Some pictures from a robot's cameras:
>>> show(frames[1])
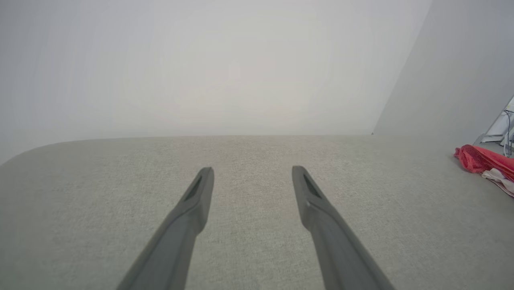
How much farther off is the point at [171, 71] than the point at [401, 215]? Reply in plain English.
It's 0.208 m deeper.
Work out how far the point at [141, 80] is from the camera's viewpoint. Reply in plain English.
It's about 0.465 m away.
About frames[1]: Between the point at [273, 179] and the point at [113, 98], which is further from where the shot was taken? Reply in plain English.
The point at [113, 98] is the farther one.
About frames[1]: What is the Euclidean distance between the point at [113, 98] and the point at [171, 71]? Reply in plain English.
Approximately 0.154 m.
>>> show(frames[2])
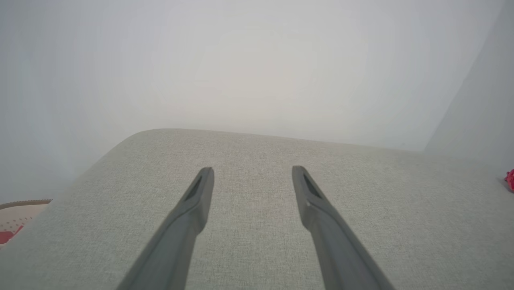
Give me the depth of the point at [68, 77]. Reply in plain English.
Estimated at 0.593 m.
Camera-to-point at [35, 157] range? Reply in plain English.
Its depth is about 0.638 m.
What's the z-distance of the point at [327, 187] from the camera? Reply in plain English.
The point at [327, 187] sits about 0.333 m away.
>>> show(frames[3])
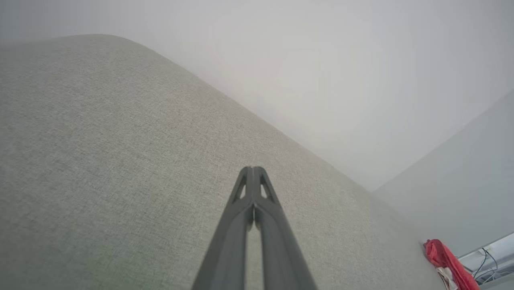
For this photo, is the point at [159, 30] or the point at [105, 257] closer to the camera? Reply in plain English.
The point at [105, 257] is nearer.
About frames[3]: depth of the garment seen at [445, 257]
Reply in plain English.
I'd estimate 0.451 m.
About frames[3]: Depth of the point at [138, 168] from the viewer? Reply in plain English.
The depth is 0.203 m.
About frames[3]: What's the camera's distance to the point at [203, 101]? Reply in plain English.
Approximately 0.366 m.
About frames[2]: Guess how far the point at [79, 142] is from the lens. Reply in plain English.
Somewhere near 0.706 m.
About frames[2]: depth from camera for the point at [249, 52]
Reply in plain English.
Maybe 0.567 m.
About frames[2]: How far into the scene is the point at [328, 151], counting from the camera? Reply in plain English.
0.445 m or so.
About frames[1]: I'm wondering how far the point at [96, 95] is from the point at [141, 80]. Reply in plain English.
0.109 m
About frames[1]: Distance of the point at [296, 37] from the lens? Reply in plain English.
0.508 m or so.
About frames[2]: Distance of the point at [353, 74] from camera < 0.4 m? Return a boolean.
False
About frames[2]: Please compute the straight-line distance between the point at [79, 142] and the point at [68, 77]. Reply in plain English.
~0.241 m
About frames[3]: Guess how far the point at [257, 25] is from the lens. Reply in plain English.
Somewhere near 0.520 m.
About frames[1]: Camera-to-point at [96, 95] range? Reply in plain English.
0.456 m.
